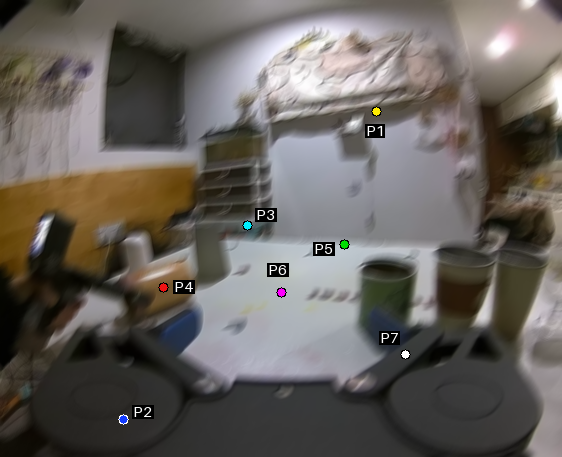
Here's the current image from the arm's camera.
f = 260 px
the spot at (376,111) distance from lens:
43 inches
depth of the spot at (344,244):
28 inches
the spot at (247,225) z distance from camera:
48 inches
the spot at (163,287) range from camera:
13 inches
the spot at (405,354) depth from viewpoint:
3 inches
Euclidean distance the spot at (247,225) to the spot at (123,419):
47 inches
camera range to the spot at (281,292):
17 inches
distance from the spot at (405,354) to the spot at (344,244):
26 inches
